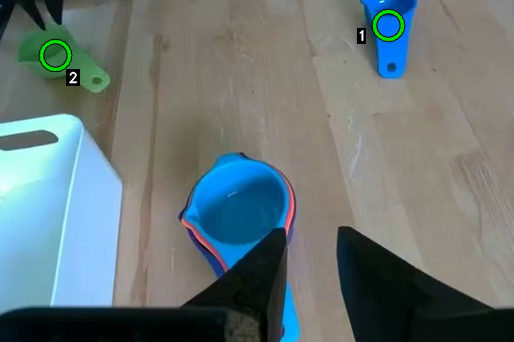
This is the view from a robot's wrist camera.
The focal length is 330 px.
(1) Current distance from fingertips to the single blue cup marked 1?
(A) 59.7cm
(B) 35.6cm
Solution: B
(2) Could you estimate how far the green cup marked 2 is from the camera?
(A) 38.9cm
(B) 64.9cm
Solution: A
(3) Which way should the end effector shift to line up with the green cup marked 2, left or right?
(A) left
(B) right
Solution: A
